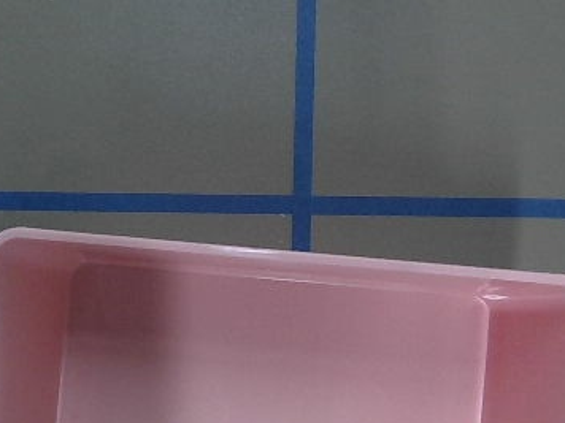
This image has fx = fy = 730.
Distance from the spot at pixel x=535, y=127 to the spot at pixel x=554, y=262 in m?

~0.072 m

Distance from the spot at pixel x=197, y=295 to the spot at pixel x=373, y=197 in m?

~0.108 m

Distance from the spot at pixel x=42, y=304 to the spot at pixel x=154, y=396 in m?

~0.082 m

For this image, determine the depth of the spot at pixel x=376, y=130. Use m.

Approximately 0.401 m.

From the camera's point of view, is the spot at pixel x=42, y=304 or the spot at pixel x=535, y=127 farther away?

The spot at pixel x=535, y=127, I'd say.

